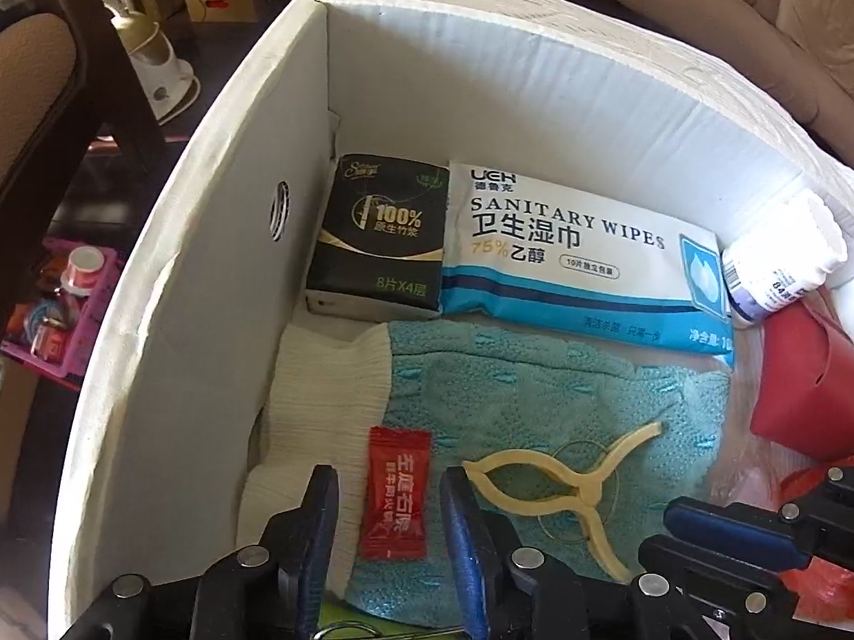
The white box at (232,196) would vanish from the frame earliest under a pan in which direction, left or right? right
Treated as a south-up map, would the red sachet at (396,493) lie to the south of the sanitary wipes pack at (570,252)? no
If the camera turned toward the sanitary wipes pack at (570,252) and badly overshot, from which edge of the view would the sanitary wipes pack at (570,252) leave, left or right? left
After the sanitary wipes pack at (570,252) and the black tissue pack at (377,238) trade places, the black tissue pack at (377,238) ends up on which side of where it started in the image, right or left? right
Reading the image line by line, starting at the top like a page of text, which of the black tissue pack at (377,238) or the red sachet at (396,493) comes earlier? the black tissue pack
